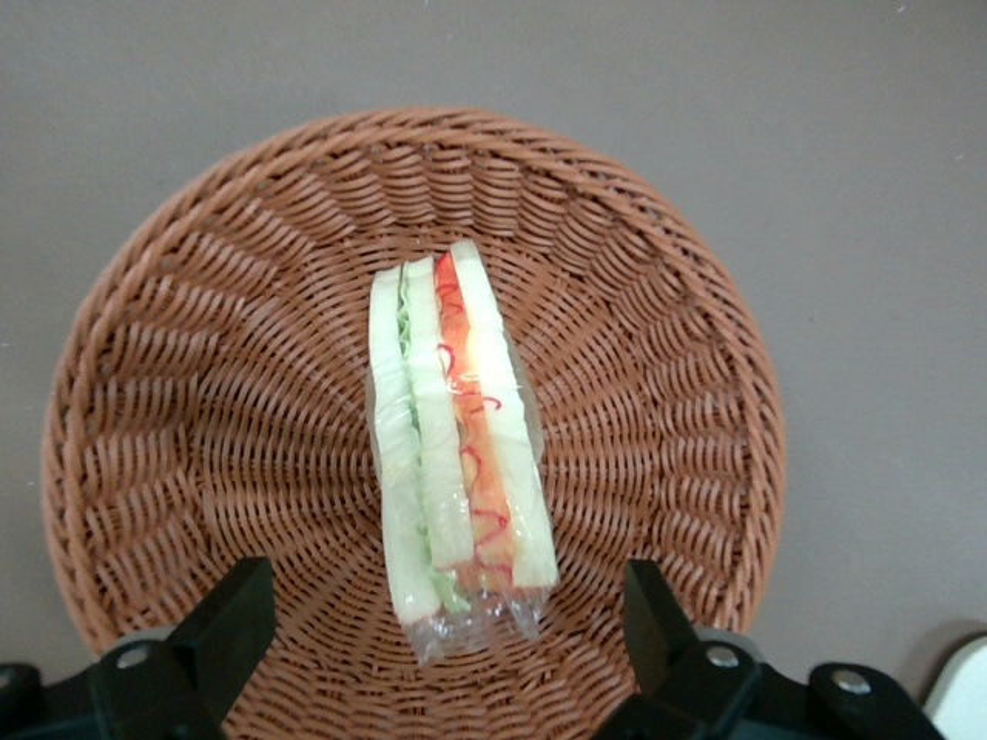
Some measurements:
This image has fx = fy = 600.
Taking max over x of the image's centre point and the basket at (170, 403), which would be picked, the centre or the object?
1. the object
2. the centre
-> 2.
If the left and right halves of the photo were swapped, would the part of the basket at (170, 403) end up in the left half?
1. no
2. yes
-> 1.
